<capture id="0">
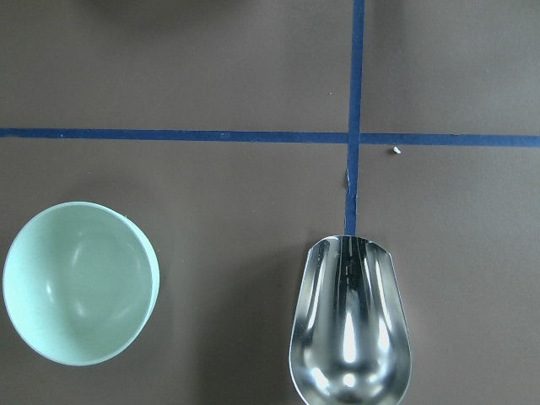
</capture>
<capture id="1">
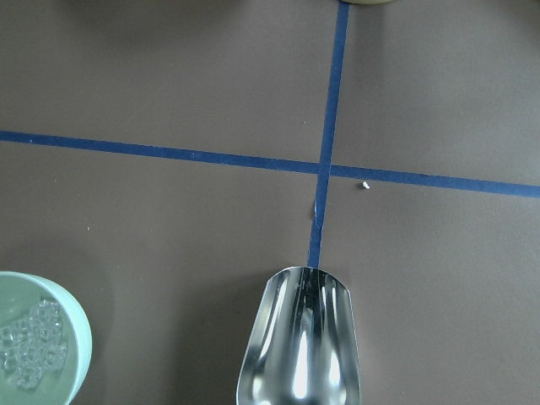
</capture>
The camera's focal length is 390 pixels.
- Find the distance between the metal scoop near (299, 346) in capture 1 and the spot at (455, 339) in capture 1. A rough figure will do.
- 13 cm
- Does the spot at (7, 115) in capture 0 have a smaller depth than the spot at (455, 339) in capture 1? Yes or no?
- no
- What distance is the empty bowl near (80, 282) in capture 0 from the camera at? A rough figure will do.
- 37 cm
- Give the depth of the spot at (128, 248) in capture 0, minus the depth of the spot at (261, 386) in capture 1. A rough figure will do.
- 5 cm
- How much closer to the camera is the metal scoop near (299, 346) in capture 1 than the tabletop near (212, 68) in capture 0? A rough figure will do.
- 5 cm
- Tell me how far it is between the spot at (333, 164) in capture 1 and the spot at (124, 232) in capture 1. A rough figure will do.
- 20 cm
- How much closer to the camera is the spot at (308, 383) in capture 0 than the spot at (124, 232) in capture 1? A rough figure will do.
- 5 cm
